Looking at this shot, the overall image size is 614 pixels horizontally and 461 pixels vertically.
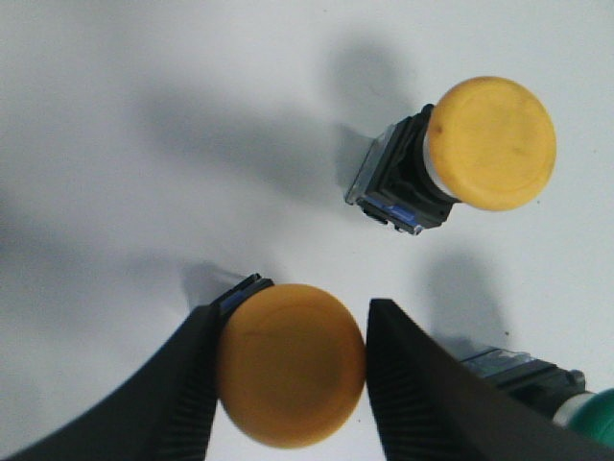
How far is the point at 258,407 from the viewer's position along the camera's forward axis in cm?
10.1

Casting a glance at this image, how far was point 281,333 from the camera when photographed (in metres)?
0.103

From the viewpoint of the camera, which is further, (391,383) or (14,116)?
(14,116)

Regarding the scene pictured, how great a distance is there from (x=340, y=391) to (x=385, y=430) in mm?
13

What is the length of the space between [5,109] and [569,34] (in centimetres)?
26.5

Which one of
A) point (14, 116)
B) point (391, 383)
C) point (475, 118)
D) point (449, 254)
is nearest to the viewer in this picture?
point (391, 383)

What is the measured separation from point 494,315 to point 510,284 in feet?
0.055

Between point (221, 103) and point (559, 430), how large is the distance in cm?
17.6

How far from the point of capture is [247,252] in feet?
0.663

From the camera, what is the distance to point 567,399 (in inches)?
5.74

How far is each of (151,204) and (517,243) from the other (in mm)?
170

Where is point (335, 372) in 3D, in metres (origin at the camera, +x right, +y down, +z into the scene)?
(0.006, 0.036, 0.104)

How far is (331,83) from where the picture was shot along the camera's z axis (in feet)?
0.705

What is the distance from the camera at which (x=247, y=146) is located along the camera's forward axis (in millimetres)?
206

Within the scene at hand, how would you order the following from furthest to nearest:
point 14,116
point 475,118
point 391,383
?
1. point 14,116
2. point 475,118
3. point 391,383

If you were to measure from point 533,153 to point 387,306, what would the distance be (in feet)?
0.222

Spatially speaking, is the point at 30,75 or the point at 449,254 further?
the point at 449,254

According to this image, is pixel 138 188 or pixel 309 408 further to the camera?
pixel 138 188

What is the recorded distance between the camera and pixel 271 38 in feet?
0.696

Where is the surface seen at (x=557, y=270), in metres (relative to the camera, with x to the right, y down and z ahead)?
(0.122, 0.030, 0.231)

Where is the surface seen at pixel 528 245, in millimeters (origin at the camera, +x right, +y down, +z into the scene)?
(107, 17, 229)

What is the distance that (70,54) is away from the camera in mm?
197

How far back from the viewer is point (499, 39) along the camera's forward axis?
233 millimetres
